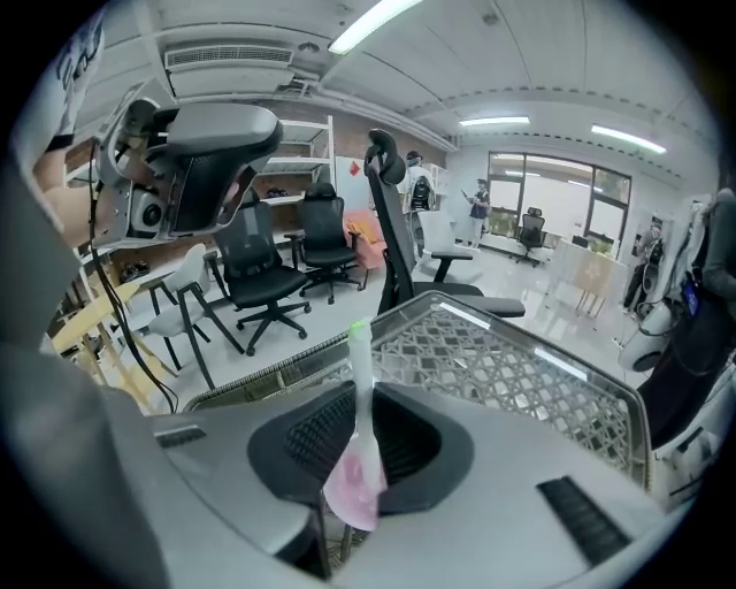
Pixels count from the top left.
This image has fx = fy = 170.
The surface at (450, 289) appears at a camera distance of 86.9 cm.
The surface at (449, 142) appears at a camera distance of 284.1 cm.
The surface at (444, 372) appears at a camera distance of 26.4 cm.
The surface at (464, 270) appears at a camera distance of 128.4 cm.
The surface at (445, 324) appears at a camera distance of 36.0 cm.
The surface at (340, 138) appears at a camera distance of 204.4 cm.
